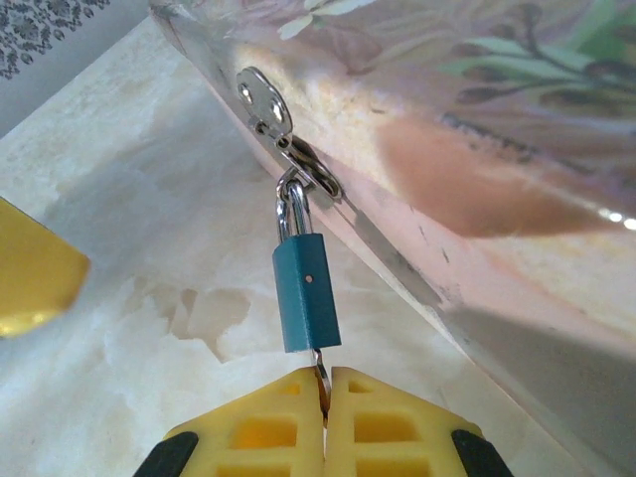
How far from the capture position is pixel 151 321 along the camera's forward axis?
16.9cm

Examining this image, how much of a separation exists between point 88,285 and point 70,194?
12.3cm

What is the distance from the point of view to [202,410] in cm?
13.1

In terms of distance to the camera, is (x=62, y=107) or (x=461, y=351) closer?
(x=461, y=351)

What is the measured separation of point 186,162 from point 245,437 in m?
0.21

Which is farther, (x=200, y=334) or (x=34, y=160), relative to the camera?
(x=34, y=160)

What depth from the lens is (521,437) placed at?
0.09 meters

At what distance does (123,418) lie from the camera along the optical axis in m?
0.14

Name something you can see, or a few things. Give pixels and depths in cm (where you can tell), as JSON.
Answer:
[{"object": "pale counter", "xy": [119, 248], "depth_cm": 21.5}, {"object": "key", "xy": [322, 371], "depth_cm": 8.6}, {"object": "padlock", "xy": [305, 292], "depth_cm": 8.2}, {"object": "pink tin", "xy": [477, 150]}, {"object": "latch", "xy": [299, 164], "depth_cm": 8.9}]

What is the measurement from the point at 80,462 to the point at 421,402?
132 millimetres

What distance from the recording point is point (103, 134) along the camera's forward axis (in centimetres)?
34.4

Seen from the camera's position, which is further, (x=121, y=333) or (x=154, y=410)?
(x=121, y=333)

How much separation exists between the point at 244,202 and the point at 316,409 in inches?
5.45

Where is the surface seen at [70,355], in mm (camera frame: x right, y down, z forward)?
(-113, 51, 177)

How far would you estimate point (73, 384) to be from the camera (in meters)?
0.17

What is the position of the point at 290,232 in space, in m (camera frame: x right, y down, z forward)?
(-0.006, -0.003, 0.092)

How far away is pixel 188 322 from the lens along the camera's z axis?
15.9cm

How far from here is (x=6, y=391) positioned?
0.589 ft
